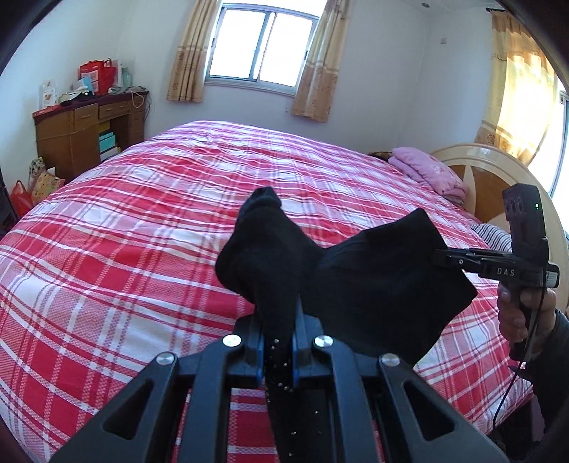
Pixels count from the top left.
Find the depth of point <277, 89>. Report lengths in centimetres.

Approximately 182.6 cm

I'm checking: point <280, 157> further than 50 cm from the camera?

Yes

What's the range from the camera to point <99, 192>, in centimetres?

Approximately 29.4 cm

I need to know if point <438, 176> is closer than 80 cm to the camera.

No

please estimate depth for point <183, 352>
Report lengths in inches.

Approximately 6.5 in

